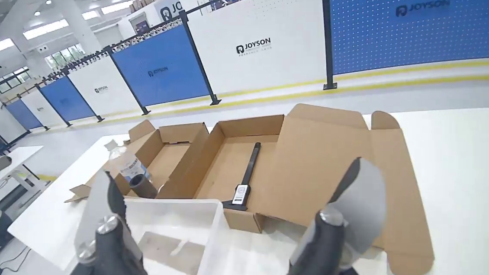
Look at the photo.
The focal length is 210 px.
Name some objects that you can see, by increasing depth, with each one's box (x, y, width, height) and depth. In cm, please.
- dark gray cylinder: [129, 174, 29, 25], 56.3 cm
- clear plastic bottle: [105, 140, 46, 42], 57.1 cm
- open cardboard box: [65, 120, 143, 82], 76.2 cm
- blue partition panel: [113, 25, 96, 81], 298.6 cm
- white partition panel: [68, 57, 73, 58], 378.3 cm
- blue partition panel: [40, 77, 54, 44], 466.8 cm
- white partition panel: [22, 88, 43, 39], 524.2 cm
- blue partition panel: [6, 99, 36, 31], 581.4 cm

